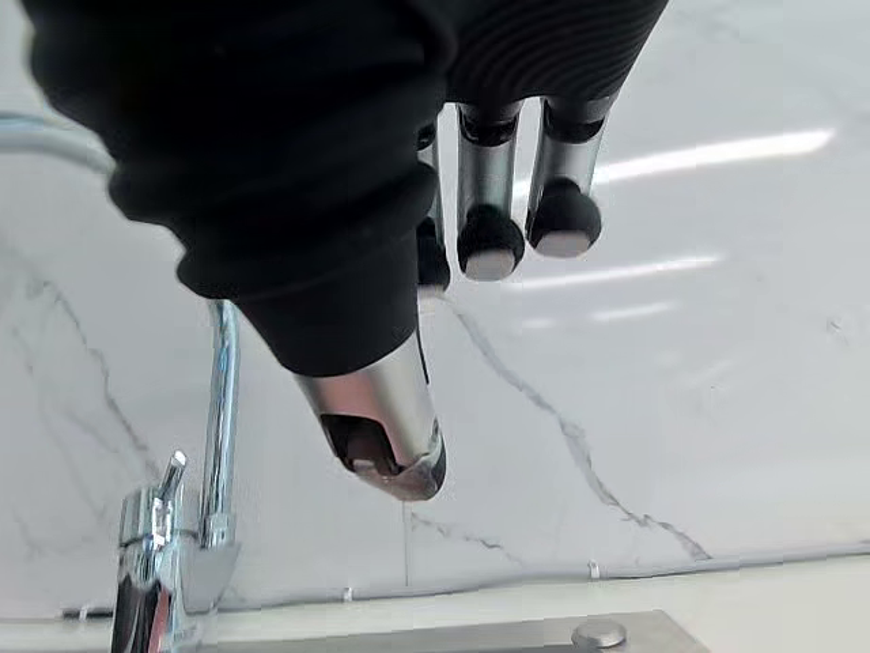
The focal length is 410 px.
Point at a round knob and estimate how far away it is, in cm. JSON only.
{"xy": [491, 245], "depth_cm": 12.5}
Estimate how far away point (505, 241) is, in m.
0.13
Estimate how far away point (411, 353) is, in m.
0.07
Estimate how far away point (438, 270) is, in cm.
11.7
